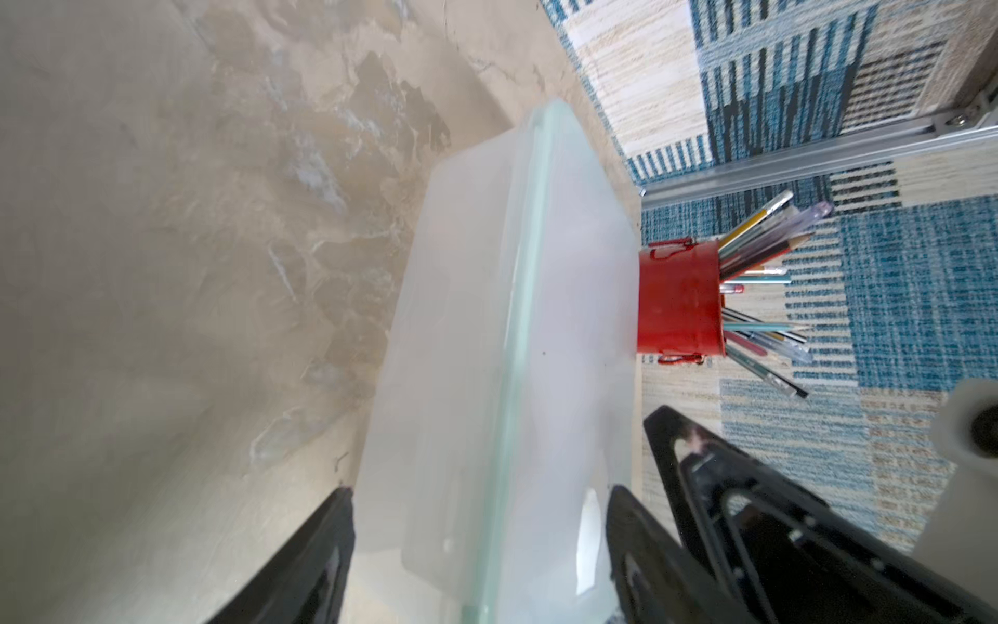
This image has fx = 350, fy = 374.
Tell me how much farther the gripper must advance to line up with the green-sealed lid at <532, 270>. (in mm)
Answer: The green-sealed lid at <532, 270>: 46 mm.
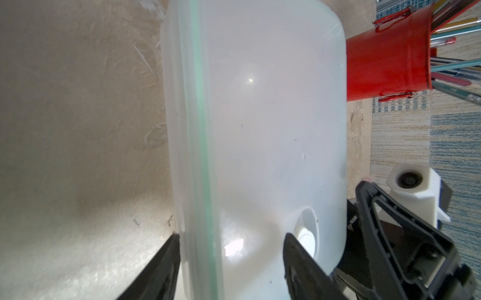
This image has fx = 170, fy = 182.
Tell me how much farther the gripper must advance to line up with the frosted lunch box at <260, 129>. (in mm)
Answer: The frosted lunch box: 35 mm.
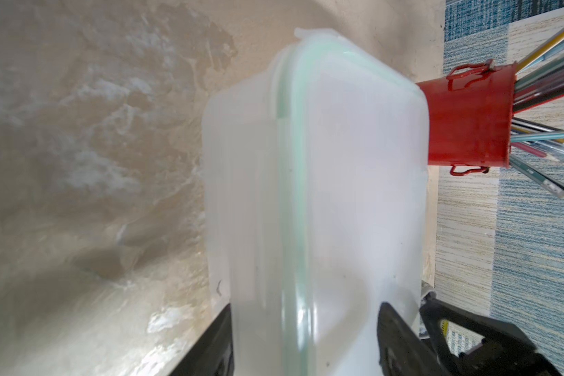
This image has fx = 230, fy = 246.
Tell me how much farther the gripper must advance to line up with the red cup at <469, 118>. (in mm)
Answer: The red cup at <469, 118>: 149 mm.
